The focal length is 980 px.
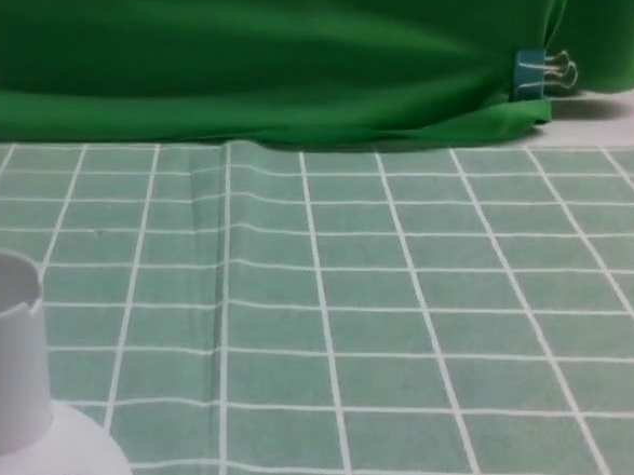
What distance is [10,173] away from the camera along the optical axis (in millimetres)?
577

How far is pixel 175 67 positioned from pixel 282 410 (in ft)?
0.952

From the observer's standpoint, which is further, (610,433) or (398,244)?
(398,244)

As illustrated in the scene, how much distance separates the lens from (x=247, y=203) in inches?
21.90

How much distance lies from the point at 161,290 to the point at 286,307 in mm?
62

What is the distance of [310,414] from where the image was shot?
0.401 m

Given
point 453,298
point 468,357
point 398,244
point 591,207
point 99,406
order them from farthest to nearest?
1. point 591,207
2. point 398,244
3. point 453,298
4. point 468,357
5. point 99,406

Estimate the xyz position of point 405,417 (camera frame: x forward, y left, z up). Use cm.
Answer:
(40.1, -3.6, -7.3)

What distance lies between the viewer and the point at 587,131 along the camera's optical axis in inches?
25.91

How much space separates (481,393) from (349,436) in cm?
6.3

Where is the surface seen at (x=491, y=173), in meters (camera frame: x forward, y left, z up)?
(0.603, -0.102, 0.037)

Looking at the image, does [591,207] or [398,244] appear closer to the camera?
[398,244]

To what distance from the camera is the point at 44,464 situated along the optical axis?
0.321 metres

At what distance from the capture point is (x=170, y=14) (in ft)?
1.973

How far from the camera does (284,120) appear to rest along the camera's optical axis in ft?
2.064

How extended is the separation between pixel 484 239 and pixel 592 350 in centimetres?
10.2

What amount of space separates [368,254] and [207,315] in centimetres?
10.0

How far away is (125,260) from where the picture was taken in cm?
49.7

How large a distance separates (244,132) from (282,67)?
0.151 feet

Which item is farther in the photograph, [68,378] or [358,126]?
[358,126]

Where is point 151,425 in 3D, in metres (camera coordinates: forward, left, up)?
(0.389, 0.067, -0.076)

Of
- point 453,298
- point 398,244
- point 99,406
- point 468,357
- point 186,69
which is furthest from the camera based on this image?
point 186,69

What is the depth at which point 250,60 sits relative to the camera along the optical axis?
0.618 meters
